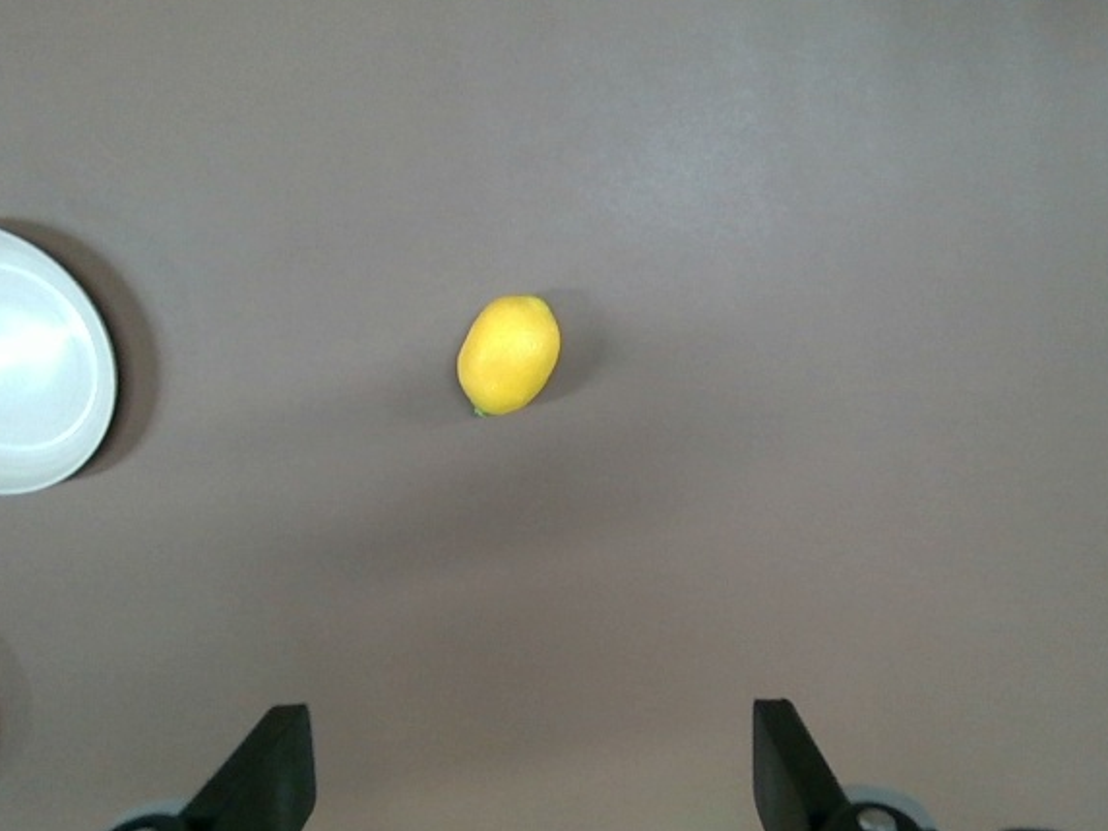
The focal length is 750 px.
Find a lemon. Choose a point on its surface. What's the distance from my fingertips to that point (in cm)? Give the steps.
Where the fingertips would meet: pixel (534, 712), depth ~ 16.4 cm
Lemon: pixel (508, 357), depth ~ 49.2 cm
Ahead = object depth - fingertip depth = 49.2 - 16.4 = 32.8 cm
Right of the fingertips ~ -3.8 cm
Down from the fingertips ~ -11.3 cm
Straight-line distance = sqrt(ahead**2 + right**2 + down**2) = sqrt(32.8**2 + (-3.8)**2 + (-11.3)**2) = 34.9 cm
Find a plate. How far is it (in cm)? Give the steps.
Location: (39, 382)
Edges: (37, 248), (37, 489)
Apparent size = 489 - 248 = 241 px
Physical size ~ 18.2 cm
Distance from the camera = focal length * physical size / apparent size = 750 * 18.2 / 241 = 56.6 cm
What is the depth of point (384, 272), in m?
0.541
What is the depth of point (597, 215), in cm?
52.7
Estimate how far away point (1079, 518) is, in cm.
56.9
